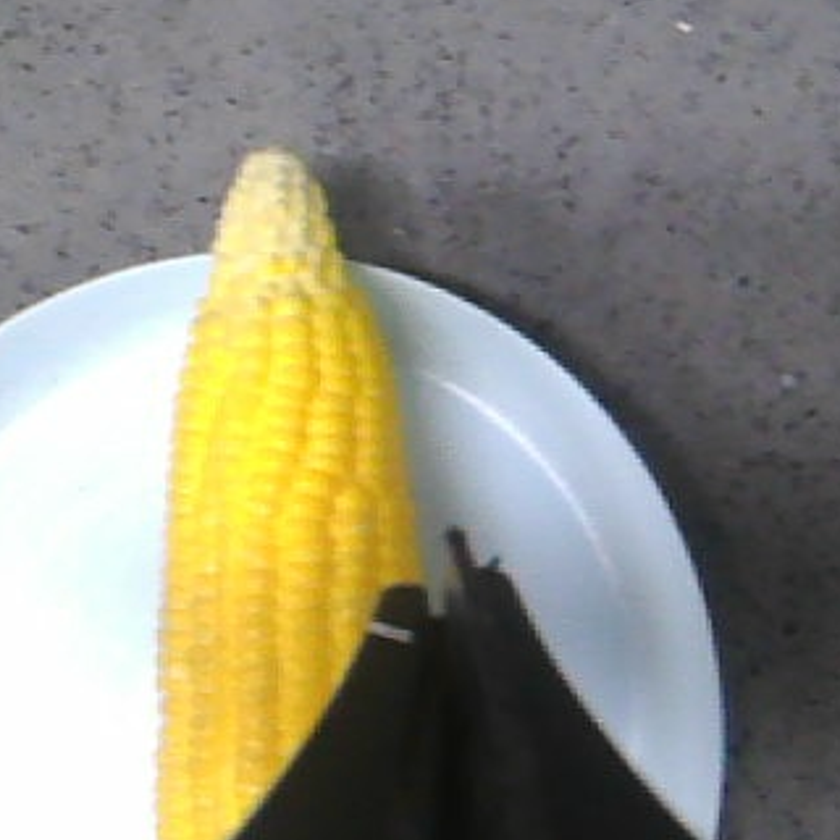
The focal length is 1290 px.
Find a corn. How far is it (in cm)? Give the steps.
Position in the image: (287, 481)
Edges: (169, 520), (413, 536)
Size in the image = sqrt((413 - 169)**2 + (536 - 520)**2) = 245 px
Physical size ~ 4.4 cm
Depth = focal length * physical size / size in the image = 1290 * 4.4 / 245 = 23.2 cm
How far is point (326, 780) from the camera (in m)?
0.082
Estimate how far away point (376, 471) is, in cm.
23.1
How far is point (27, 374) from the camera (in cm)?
26.9
